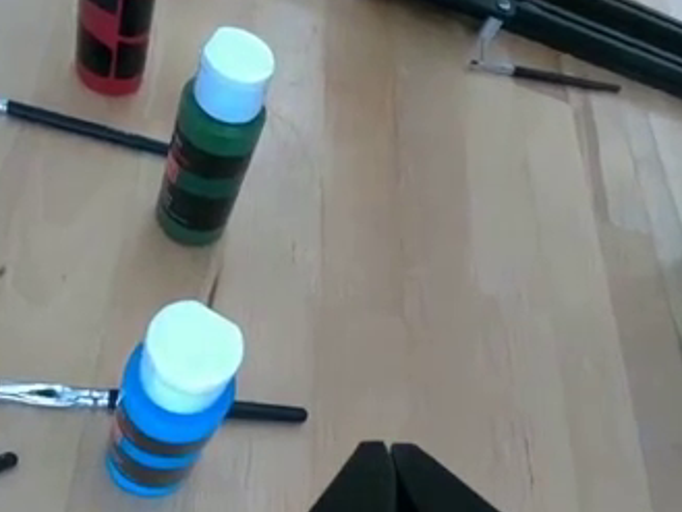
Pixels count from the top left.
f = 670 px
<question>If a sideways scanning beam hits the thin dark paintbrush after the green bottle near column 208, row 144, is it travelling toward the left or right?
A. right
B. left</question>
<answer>B. left</answer>
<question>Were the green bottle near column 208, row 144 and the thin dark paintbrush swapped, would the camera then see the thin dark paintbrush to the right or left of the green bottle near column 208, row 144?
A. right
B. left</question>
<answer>A. right</answer>
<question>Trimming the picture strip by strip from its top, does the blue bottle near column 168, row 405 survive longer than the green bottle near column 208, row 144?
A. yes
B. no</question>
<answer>A. yes</answer>
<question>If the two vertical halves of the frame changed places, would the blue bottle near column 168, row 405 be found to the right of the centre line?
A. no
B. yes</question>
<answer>B. yes</answer>
